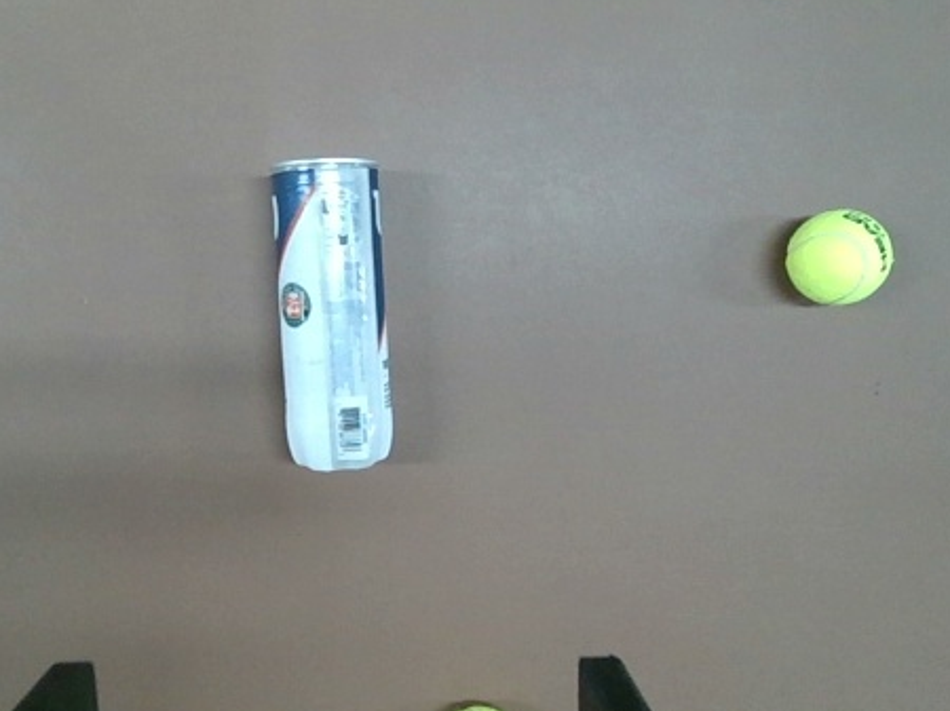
[request] Let me know the depth of the can. Use mm. Leave out the unit.
[reply] 536
[request] The can length? Use mm. Leave out the unit.
[reply] 209
[request] Is the can's width bigger than 44 mm? Return a boolean.
[reply] True
[request] Give me the direct distance from the tennis ball at (841, 256) to the can at (326, 197). Use mm. Leave out the unit.
[reply] 348
